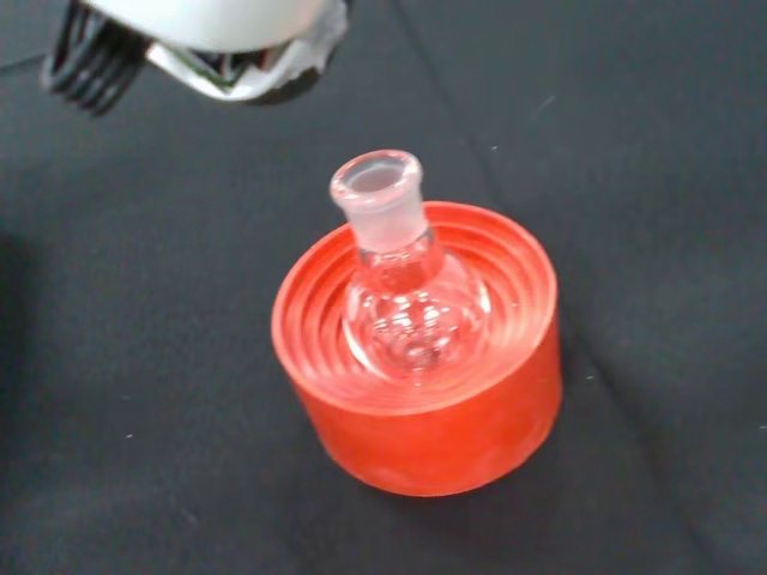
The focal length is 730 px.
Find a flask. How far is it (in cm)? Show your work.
Pixel: (416, 306)
Endpoints: (339, 170), (446, 372)
Apparent size = √((446 − 339)² + (372 − 170)²) = 229 px
True size ≈ 7.3 cm
Distance = focal length × true size / apparent size = 730 × 7.3 / 229 = 23.3 cm
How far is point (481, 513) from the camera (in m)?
0.240
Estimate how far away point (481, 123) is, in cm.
37.3
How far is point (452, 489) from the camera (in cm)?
24.2
